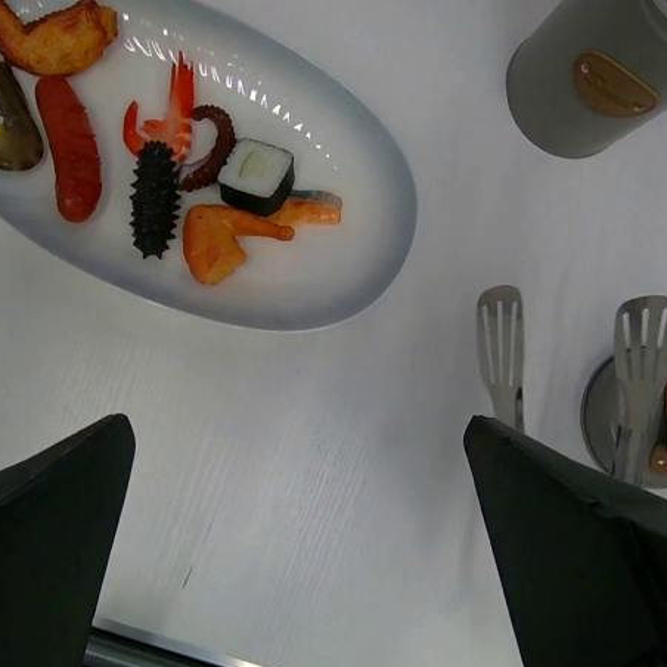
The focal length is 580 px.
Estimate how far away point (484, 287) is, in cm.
42.9
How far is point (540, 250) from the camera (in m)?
0.44
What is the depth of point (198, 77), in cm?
39.2
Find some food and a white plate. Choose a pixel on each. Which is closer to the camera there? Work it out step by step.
Food: pixel (77, 163), depth ≈ 35.6 cm
White plate: pixel (313, 281), depth ≈ 39.8 cm
Comparison: 35.6 < 39.8
Closer to the camera: food
